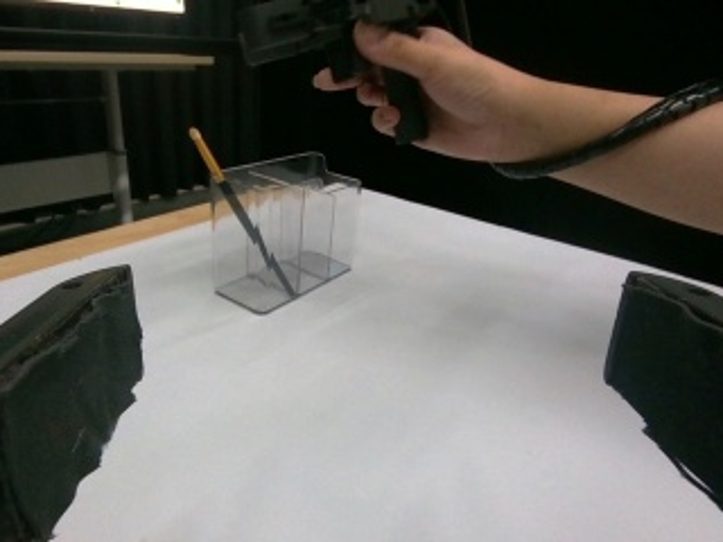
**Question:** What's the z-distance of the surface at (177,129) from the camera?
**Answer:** The distance between the lens and the surface at (177,129) is 246.6 centimeters.

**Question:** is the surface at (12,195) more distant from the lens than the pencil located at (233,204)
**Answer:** yes

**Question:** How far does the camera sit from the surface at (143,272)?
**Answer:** In this image, the depth of the surface at (143,272) is roughly 42.6 centimeters.

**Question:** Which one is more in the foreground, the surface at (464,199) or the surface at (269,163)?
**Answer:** Checking the surface at (464,199) against the surface at (269,163), the one with less depth is the surface at (269,163).

